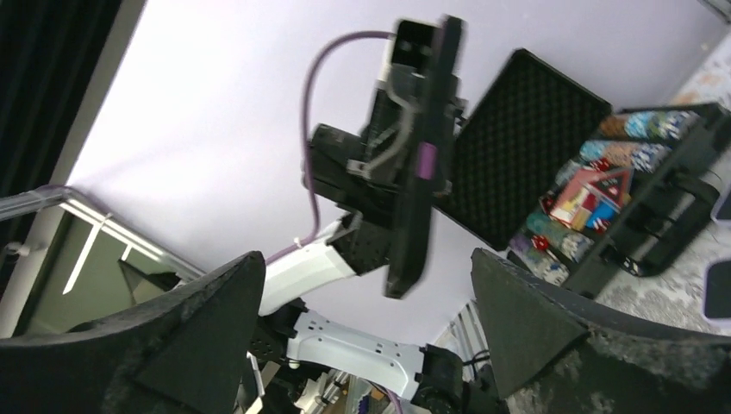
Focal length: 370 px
Q: Report fingertip-to-phone at x=711, y=299 range.
A: 0.421 m.
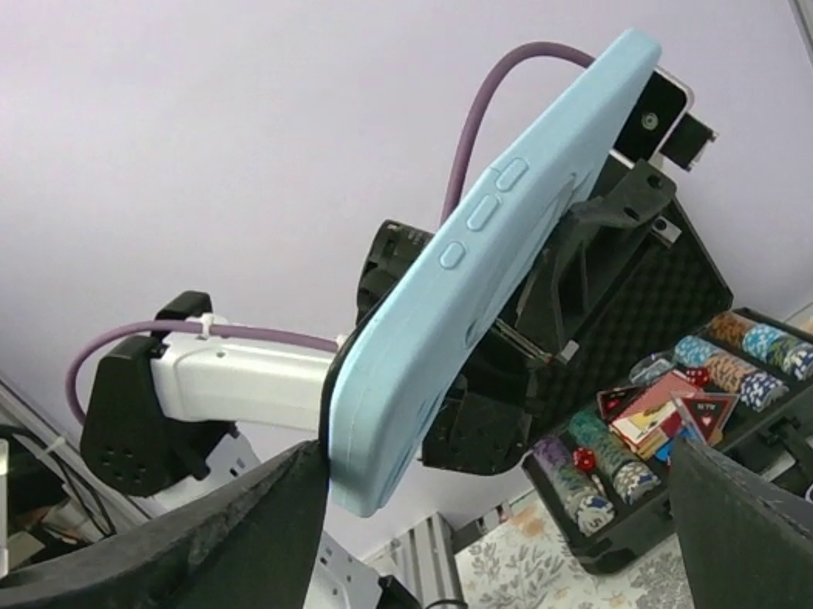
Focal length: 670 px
Q: Report fingertip-to-pale blue phone case at x=438, y=313 range.
A: 0.036 m.
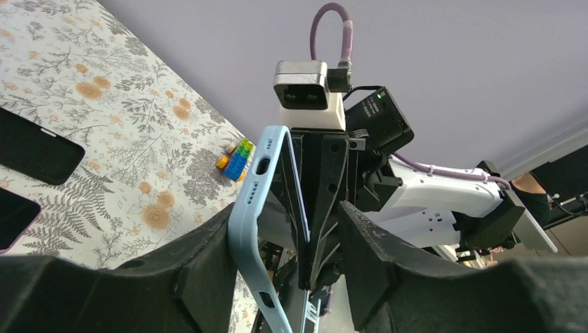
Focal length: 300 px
Q: Report fingertip-to-blue phone case at x=241, y=234 range.
A: 0.043 m.
